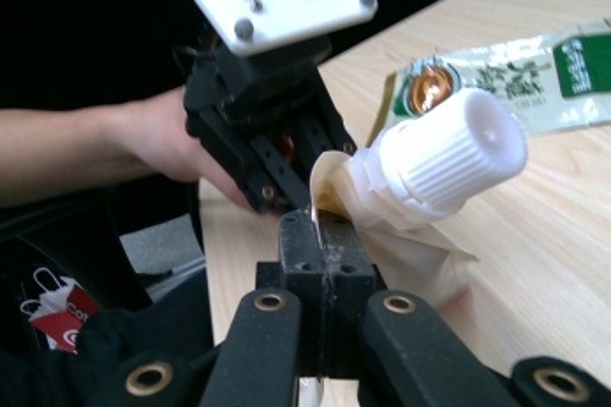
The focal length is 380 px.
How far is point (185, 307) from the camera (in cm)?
32.5
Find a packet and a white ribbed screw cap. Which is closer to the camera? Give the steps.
Packet: at (566, 74), depth ≈ 27.0 cm
White ribbed screw cap: at (455, 154), depth ≈ 8.0 cm
Depths: 8.0 < 27.0
Closer: white ribbed screw cap
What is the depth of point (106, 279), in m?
0.472
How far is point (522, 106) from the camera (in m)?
0.271
